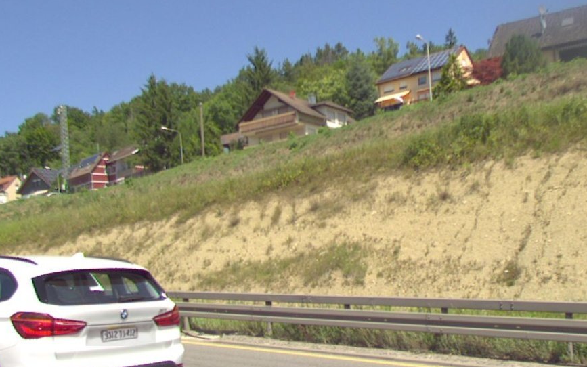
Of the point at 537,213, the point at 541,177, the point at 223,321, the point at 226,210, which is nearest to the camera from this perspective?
the point at 223,321

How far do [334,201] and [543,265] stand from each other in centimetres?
913

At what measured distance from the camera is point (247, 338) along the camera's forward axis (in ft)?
17.9

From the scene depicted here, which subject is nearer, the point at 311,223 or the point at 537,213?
the point at 537,213

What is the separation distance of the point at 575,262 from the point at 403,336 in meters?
5.47

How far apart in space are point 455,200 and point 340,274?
158 inches

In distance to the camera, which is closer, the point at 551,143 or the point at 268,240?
the point at 551,143

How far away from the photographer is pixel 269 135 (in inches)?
3034

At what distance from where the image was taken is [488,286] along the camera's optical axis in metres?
14.8

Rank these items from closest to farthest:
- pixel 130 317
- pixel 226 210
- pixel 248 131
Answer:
1. pixel 130 317
2. pixel 226 210
3. pixel 248 131

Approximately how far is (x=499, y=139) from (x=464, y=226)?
191 inches

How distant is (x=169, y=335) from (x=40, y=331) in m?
1.08

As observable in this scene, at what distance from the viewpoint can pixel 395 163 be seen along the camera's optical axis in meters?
22.9

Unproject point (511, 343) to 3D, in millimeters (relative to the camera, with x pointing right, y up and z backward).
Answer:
(3256, -2317, -9811)

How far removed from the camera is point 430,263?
1670cm

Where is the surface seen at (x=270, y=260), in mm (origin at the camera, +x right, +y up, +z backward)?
(-712, -2285, -20577)

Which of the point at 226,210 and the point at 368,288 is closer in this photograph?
the point at 368,288

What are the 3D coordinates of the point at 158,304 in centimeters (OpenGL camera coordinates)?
(-101, -88, -504)

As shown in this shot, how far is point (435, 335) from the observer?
10.7 metres

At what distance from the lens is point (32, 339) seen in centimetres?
513

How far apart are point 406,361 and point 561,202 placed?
878 centimetres

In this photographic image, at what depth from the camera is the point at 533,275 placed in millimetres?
14528

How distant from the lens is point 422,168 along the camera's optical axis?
21.9m
